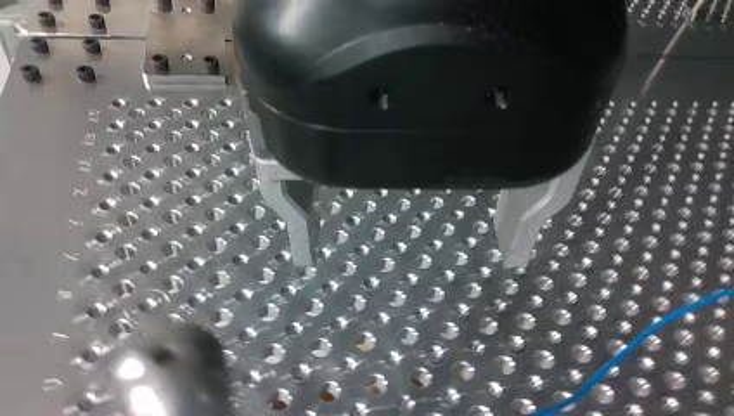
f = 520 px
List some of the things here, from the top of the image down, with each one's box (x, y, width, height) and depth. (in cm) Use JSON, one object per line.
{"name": "metal mounting plate", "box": [144, 0, 83, 92], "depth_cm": 35.6}
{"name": "black bolt", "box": [38, 12, 17, 16], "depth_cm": 34.5}
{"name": "black bolt", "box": [88, 14, 18, 17], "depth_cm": 35.4}
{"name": "black bolt", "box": [29, 38, 21, 16], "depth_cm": 32.4}
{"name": "black bolt", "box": [81, 38, 21, 17], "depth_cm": 33.3}
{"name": "black bolt", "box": [151, 54, 19, 21], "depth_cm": 32.4}
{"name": "black bolt", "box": [203, 55, 17, 20], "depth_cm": 33.4}
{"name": "black bolt", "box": [21, 64, 21, 19], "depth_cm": 30.7}
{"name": "black bolt", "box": [76, 66, 21, 17], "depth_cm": 31.4}
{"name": "shiny black metal object", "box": [111, 326, 119, 90], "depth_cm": 21.1}

